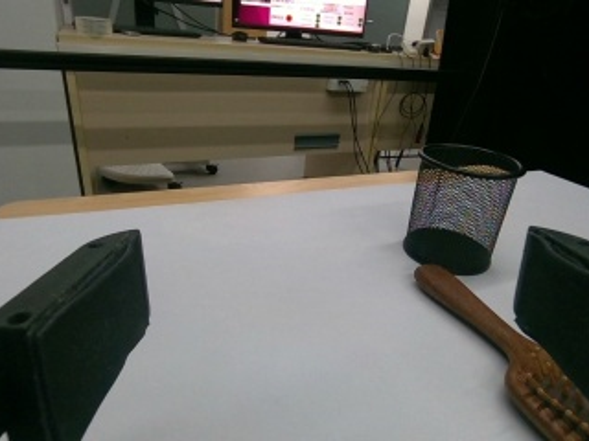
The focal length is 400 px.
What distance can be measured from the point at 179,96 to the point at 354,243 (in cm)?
117.7

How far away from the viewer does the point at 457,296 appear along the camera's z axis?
0.302 metres

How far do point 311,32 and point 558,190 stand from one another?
1.457 meters

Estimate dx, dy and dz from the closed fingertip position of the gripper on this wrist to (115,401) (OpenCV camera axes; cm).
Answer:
(-10.5, 9.0, 9.9)

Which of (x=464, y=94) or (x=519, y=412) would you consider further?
(x=464, y=94)

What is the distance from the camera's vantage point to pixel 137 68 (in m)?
1.021

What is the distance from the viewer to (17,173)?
4.037 feet

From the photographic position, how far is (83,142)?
4.330 feet

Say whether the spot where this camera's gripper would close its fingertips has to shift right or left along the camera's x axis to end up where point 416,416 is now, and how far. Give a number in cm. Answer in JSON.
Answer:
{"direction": "right", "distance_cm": 6.0}

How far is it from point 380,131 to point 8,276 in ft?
5.511

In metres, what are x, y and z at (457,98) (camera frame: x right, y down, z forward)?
(0.642, -0.482, 1.577)

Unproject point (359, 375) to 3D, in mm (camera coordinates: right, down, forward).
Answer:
(40, 95, 245)

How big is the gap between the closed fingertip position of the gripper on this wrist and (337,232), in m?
0.306

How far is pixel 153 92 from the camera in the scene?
4.399 ft

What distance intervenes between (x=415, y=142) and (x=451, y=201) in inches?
66.12

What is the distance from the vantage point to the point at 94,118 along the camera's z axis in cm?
130.3

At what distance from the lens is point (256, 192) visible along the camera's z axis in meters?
0.579

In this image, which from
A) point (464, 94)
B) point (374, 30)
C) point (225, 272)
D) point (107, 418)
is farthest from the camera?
point (374, 30)

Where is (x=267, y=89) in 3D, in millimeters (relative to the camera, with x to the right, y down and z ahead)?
(-100, -495, 1504)

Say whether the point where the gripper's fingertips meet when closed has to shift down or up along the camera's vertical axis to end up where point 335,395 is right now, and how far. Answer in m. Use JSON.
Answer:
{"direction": "down", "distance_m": 0.093}

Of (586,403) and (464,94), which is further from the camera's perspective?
(464,94)

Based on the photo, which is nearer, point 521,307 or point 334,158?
point 521,307

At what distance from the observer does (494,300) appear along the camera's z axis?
32.8cm

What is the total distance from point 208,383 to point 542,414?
0.182 metres

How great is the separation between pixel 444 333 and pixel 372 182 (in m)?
0.371

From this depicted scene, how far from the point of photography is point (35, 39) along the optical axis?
1105 mm

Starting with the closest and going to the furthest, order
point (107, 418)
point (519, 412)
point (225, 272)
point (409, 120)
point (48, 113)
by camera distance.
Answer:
point (107, 418) < point (519, 412) < point (225, 272) < point (48, 113) < point (409, 120)
